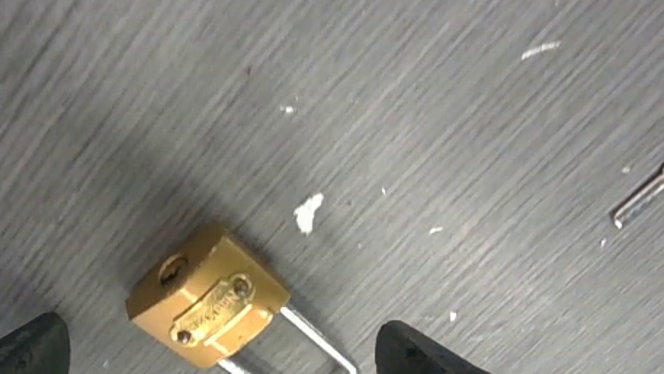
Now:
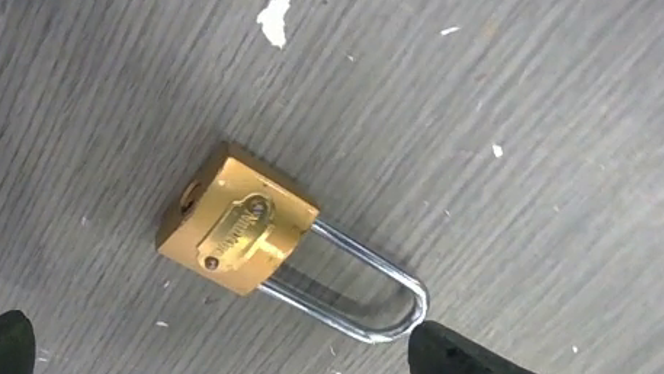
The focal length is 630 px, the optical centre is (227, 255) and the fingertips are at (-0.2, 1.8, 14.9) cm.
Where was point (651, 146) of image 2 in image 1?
[557, 316]
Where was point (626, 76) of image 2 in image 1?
[549, 267]
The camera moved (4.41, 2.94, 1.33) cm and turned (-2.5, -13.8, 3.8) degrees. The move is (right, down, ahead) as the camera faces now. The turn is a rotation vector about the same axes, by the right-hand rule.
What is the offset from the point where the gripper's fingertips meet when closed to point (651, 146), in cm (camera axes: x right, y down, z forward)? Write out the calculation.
Same point in image 1: (557, 316)
Lens distortion: small
With the camera's turn undone = (557, 316) rotated by (2.5, 13.8, -3.8) degrees = (785, 265)
Disparity in x = 785 - 651 = 134 px
Pixels from centre = 785 - 227 = 558 px
Depth = (focal length · move right - pixels from centre · move ahead) / disparity = (630 · 4.41 - 558 · 1.33) / 134 = (2778.3 - 742.14) / 134 = 2036.16 / 134 = 15.2 cm
Right of the camera ≈ 10.4 cm
Down from the camera ≈ -2.7 cm
Offset = (right, down, depth) - fingertips = (10.4, -2.7, 15.2) - (-0.2, 1.8, 14.9) = (10.6, -4.5, 0.3) cm
If I closed now, would that point be between the fingertips? no
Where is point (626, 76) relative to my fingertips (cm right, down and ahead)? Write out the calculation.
Same point in image 1: (549, 267)
Lens distortion: small
With the camera's turn undone = (549, 267) rotated by (2.5, 13.8, -3.8) degrees = (772, 208)
Disparity in x = 772 - 626 = 146 px
Pixels from centre = 772 - 227 = 545 px
Depth = (focal length · move right - pixels from centre · move ahead) / disparity = (630 · 4.41 - 545 · 1.33) / 146 = (2778.3 - 724.85) / 146 = 2053.45 / 146 = 14.1 cm
Right of the camera = (x - centre x) · depth / focal length = (626 - 227) · 14.1 / 630 = 8.9 cm
Down from the camera = (y - centre y) · depth / focal length = (76 - 255) · 14.1 / 630 = -4.0 cm
Offset = (right, down, depth) - fingertips = (8.9, -4.0, 14.1) - (-0.2, 1.8, 14.9) = (9.1, -5.8, -0.8) cm
If I closed now, would that point be between the fingertips? no
